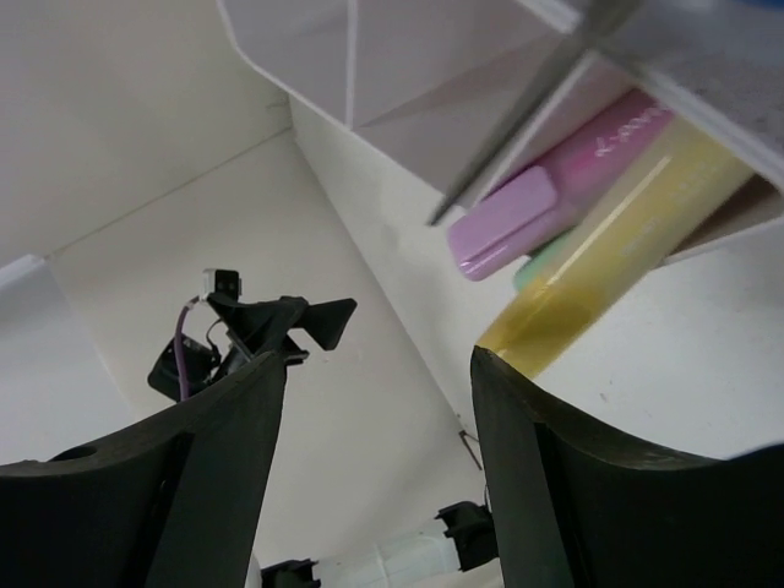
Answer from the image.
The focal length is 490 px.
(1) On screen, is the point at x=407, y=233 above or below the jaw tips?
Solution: Above
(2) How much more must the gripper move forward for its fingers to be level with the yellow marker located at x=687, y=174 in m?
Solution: 0.008 m
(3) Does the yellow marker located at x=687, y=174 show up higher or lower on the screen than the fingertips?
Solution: Higher
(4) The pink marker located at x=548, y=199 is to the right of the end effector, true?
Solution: Yes
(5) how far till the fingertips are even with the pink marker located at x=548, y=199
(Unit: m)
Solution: 0.034 m
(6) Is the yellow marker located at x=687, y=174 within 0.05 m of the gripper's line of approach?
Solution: No
